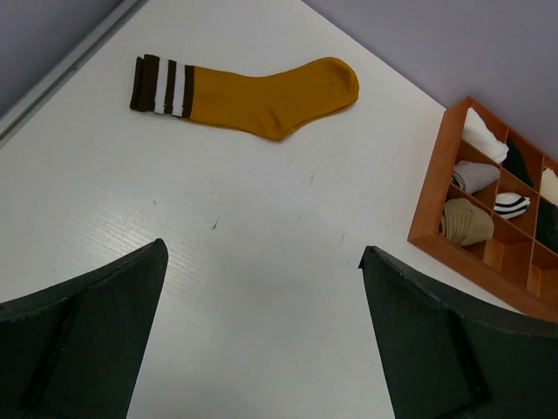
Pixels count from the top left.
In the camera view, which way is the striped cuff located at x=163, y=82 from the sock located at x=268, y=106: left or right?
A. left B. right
A
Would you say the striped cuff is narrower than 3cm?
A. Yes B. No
B
